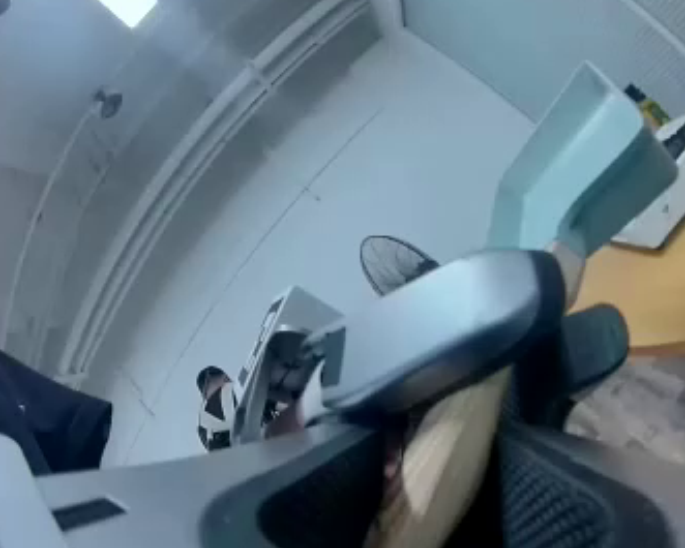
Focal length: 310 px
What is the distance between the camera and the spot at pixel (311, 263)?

Roughly 224 cm

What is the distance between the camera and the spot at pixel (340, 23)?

Roughly 195 cm

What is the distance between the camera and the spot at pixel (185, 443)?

Roughly 256 cm

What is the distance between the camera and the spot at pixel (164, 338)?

Roughly 262 cm

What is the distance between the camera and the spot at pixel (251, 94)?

Roughly 201 cm

